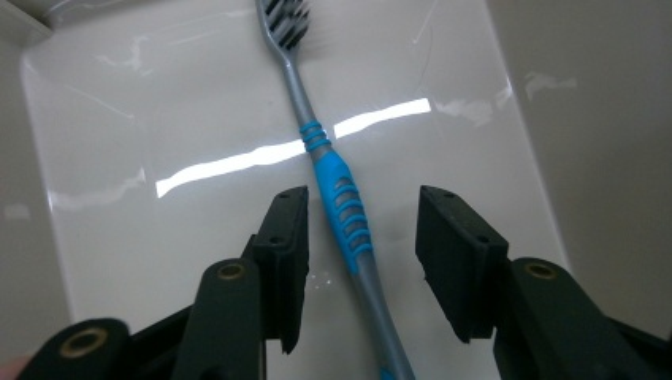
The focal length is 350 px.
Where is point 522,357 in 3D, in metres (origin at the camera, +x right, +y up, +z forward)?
(0.032, -0.029, 0.059)

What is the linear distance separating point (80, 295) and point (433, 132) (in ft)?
0.454

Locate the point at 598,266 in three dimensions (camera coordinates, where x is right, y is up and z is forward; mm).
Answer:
(84, -24, 109)

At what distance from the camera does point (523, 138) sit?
125 millimetres

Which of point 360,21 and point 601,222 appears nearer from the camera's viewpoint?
point 601,222

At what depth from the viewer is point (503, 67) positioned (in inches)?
4.96

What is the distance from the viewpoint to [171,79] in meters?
0.126

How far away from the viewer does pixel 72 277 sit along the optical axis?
0.120 meters

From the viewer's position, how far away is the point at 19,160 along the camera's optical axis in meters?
0.116

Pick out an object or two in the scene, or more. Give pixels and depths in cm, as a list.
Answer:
- toothbrush (336, 182): 10.2 cm

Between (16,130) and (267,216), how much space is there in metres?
0.104

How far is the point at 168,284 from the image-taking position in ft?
0.397

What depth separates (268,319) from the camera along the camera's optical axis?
0.234ft

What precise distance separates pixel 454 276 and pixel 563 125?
6.8cm

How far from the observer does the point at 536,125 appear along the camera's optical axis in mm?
119

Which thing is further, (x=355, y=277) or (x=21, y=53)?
(x=21, y=53)

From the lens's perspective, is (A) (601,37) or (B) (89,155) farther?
(B) (89,155)

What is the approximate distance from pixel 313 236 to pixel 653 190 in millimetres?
96
